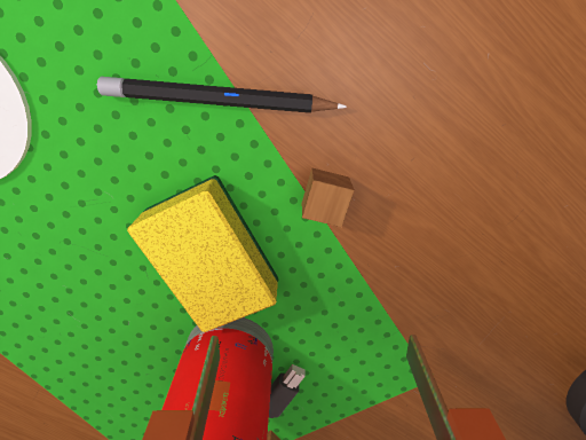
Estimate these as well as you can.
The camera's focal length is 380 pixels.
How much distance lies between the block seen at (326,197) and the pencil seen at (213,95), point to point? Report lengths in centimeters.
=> 8.6
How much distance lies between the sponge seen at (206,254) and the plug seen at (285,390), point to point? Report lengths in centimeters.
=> 14.0
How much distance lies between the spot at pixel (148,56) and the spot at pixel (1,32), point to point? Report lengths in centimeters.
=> 7.9
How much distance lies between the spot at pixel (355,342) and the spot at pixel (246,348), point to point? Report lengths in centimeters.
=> 8.8
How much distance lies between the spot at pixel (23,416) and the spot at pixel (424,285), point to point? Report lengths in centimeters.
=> 36.0
